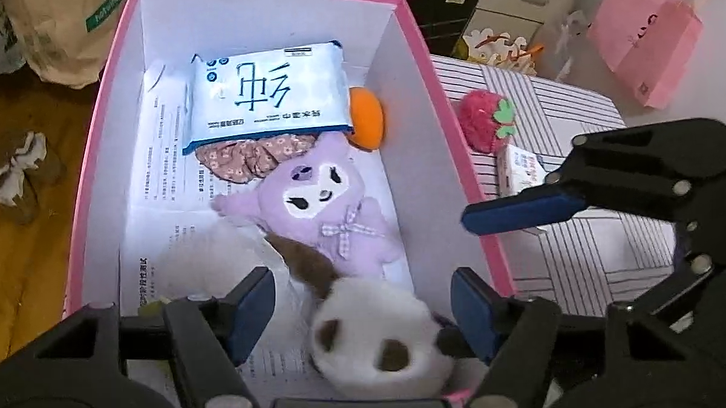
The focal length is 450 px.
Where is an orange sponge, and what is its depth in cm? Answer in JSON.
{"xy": [365, 104], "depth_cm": 35.7}
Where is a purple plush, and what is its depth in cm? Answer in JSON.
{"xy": [311, 200], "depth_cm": 29.0}
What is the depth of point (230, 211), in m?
0.28
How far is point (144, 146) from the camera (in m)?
0.32
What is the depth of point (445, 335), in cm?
22.2
